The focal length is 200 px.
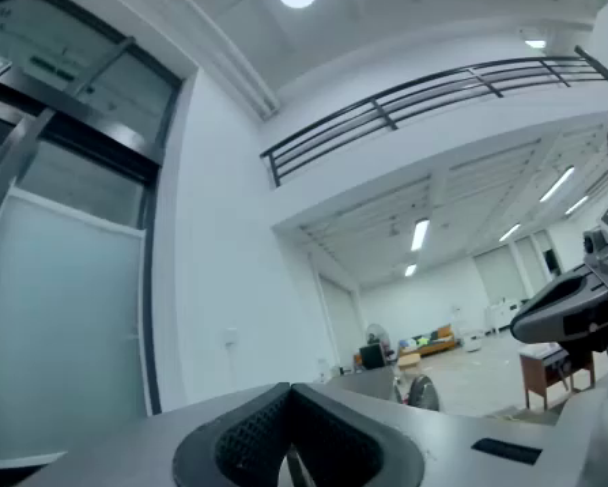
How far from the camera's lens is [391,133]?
1.97m

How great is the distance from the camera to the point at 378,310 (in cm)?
613.7

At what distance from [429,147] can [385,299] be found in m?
5.34

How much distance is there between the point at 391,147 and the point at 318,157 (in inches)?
34.18

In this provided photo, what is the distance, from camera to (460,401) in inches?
75.00

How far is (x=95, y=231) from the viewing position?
862 mm

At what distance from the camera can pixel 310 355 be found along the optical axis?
1919 mm

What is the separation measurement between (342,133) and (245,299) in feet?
7.36

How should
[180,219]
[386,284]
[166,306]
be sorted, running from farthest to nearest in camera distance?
1. [386,284]
2. [180,219]
3. [166,306]

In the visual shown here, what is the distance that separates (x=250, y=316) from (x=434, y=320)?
620.4 cm

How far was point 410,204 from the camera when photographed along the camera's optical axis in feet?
9.55

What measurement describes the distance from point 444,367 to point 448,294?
8.615ft

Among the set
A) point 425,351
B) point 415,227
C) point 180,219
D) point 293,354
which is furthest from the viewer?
point 425,351

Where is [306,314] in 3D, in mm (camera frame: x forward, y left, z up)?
(2234, -40, -807)

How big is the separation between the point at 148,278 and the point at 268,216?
1.45m

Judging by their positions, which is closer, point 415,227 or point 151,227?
point 151,227

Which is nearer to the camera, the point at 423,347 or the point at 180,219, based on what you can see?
the point at 180,219

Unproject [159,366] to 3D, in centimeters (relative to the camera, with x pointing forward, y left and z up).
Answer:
(75.2, 71.7, -59.0)

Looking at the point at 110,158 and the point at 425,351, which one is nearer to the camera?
the point at 110,158

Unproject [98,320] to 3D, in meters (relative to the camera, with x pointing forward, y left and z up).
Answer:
(0.690, 1.029, -0.340)

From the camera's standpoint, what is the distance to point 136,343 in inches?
32.17

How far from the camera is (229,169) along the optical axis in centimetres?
188.9

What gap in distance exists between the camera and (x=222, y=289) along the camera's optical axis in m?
1.19
